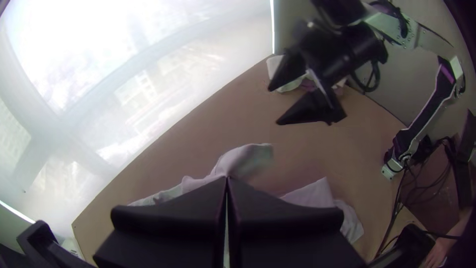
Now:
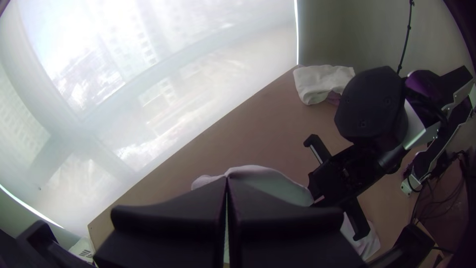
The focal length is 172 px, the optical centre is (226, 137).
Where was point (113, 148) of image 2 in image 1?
[95, 148]
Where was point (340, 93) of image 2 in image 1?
[313, 80]
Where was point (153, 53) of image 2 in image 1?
[133, 49]
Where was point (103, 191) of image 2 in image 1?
[88, 192]
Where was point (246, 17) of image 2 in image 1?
[220, 11]
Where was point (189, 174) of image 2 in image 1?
[168, 166]
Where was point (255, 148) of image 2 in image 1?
[230, 136]
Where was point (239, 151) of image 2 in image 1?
[215, 140]
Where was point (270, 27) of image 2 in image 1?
[245, 19]
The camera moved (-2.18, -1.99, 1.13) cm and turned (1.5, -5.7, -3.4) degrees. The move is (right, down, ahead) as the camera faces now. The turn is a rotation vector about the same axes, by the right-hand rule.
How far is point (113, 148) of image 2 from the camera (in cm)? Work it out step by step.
Match in image 1: (95, 148)
Lens distortion: too large to triangulate
Depth by eye ≈ 63.8 cm
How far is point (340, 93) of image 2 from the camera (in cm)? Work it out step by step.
Match in image 1: (313, 80)
Lens distortion: too large to triangulate
Depth by eye ≈ 50.5 cm
